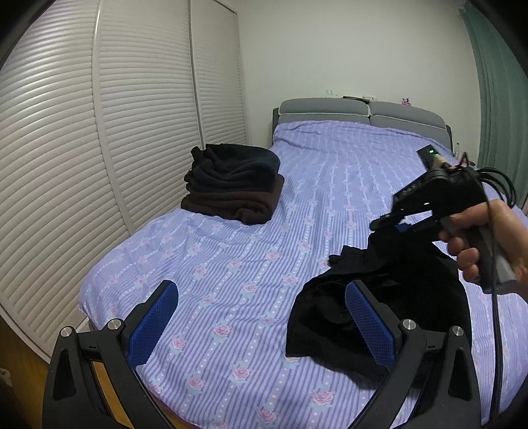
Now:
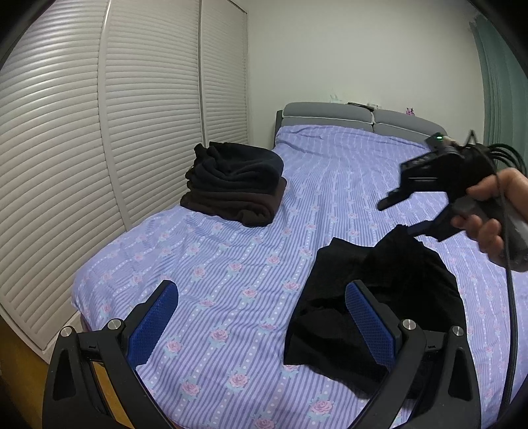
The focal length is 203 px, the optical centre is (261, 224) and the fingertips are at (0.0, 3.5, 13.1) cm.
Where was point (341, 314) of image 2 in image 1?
[341, 308]
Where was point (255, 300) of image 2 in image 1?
[255, 295]
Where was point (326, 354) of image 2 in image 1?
[327, 346]
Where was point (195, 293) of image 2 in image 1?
[197, 291]
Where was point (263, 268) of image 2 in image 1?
[263, 264]
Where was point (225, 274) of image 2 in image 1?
[226, 271]
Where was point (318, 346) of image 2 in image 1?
[319, 338]
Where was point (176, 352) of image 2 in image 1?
[181, 349]
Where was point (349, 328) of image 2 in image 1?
[350, 320]
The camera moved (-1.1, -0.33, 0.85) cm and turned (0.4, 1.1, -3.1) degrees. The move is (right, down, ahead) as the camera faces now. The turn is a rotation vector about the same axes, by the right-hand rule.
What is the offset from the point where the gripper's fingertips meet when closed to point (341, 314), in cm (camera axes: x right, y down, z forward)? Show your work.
In image 1: (341, 308)
Lens distortion: too large to triangulate
Depth ≈ 23.5 cm
Right of the camera ≈ 10.6 cm
Down from the camera ≈ 12.0 cm
Offset = (right, down, depth) − fingertips = (10.6, 12.0, 23.5) − (0.0, 3.5, 13.1) = (10.6, 8.5, 10.4) cm
If I closed now, would that point be between the fingertips? no
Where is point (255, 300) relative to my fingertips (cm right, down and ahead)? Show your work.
In image 1: (255, 295)
Lens distortion: small
Corrected for the turn = (255, 295) rotated by (-0.4, -1.1, 3.1) degrees = (247, 296)
Parallax in x = 247 − 255 = -8 px, too small to triangulate
Depth ≈ 28.8 cm
Right of the camera ≈ -0.9 cm
Down from the camera ≈ 11.4 cm
Offset = (right, down, depth) − fingertips = (-0.9, 11.4, 28.8) − (0.0, 3.5, 13.1) = (-0.9, 7.9, 15.7) cm
If I closed now, would that point be between the fingertips? no
